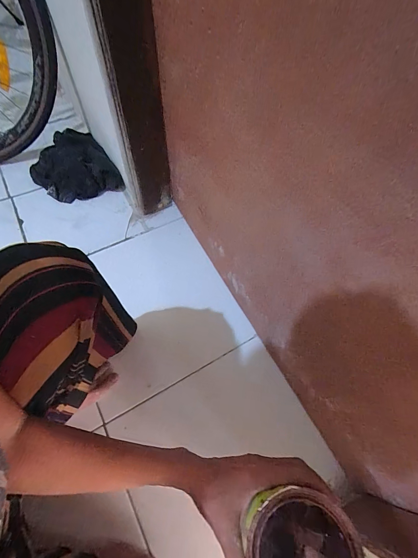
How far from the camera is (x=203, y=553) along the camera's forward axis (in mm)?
489

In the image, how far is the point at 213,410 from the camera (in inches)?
25.30

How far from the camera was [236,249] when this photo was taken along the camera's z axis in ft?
1.958

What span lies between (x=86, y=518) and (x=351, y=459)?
0.457 meters

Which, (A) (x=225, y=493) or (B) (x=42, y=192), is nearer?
(A) (x=225, y=493)

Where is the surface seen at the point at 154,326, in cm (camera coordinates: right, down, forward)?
(-12.8, 11.2, 66.3)

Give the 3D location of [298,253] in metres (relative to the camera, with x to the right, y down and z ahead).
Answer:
(0.135, -0.038, 0.427)

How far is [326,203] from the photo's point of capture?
336 millimetres

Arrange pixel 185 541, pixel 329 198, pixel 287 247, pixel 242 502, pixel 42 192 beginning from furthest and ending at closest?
pixel 42 192 → pixel 185 541 → pixel 287 247 → pixel 329 198 → pixel 242 502

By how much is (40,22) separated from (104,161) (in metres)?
0.333

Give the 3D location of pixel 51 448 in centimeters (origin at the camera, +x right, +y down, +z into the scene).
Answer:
(-17.2, 18.4, 30.7)

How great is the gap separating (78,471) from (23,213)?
824 mm

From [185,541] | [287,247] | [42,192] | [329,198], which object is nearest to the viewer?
[329,198]

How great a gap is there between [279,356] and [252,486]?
1.050 ft

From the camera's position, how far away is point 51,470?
30.4 centimetres

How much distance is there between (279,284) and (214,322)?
8.60 inches

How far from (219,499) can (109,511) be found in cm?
32.3

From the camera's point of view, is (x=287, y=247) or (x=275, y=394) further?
(x=275, y=394)

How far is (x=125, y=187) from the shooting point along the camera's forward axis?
0.868 meters

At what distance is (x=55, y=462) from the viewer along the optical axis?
30.6cm

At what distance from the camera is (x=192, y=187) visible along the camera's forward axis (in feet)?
2.287

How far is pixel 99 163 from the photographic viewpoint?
34.29 inches

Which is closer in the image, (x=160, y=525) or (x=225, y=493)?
(x=225, y=493)
